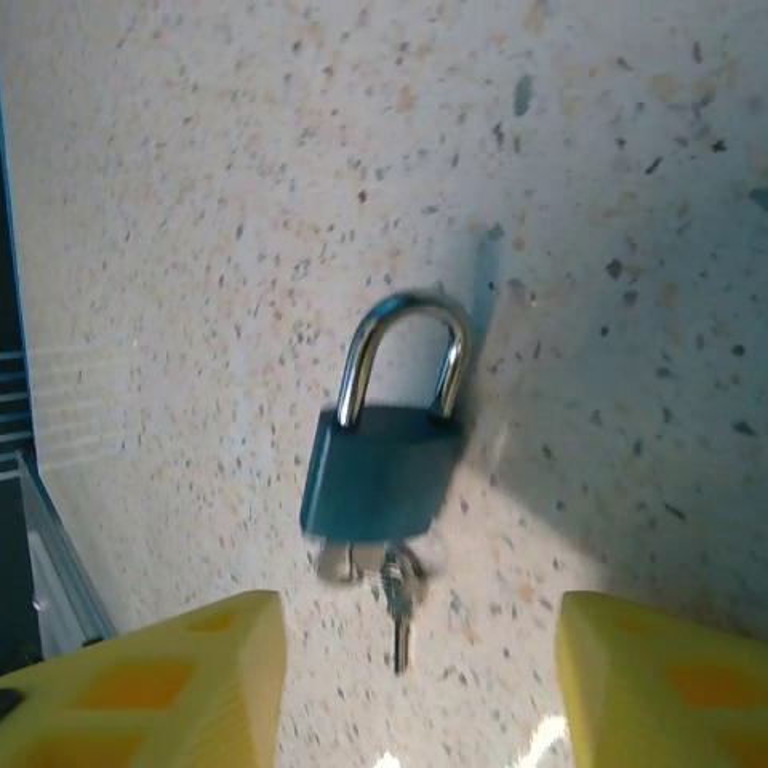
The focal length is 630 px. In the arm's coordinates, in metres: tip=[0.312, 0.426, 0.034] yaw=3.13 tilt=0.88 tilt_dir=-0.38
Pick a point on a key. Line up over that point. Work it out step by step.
Key: pixel (402, 605)
Where the gripper would land: (517, 576)
Offset right in the image ≈ -0.030 m
Offset up in the image ≈ -0.017 m
Image right, in the arm's axes = (cos(yaw), sin(yaw)) = (cos(3.13), sin(3.13)) = (-1.000, 0.012)
Image up, in the arm's axes = (-sin(yaw), cos(yaw)) = (-0.012, -1.000)
Move = offset right · image right + offset up · image up = -0.030 · (-1.000, 0.012) + (-0.017) · (-0.012, -1.000) = (0.030, 0.017) m
Goal = tip + move = (0.312, 0.426) + (0.030, 0.017) = (0.342, 0.443) m
Distance to move = √(0.030² + 0.017²) = 0.034 m
Lined up to begin with (within 0.02 m)? 0.034 ≥ 0.02, so no
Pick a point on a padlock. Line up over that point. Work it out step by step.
Padlock: pixel (380, 471)
Where the gripper would land: (517, 576)
Offset right in the image ≈ -0.015 m
Offset up in the image ≈ 0.019 m
Image right, in the arm's axes = (cos(yaw), sin(yaw)) = (cos(3.13), sin(3.13)) = (-1.000, 0.012)
Image up, in the arm's axes = (-sin(yaw), cos(yaw)) = (-0.012, -1.000)
Move = offset right · image right + offset up · image up = -0.015 · (-1.000, 0.012) + 0.019 · (-0.012, -1.000) = (0.015, -0.019) m
Goal = tip + move = (0.312, 0.426) + (0.015, -0.019) = (0.327, 0.407) m
Distance to move = √(0.015² + (-0.019)²) = 0.024 m
Lined up to begin with (within 0.02 m)? 0.024 ≥ 0.02, so no
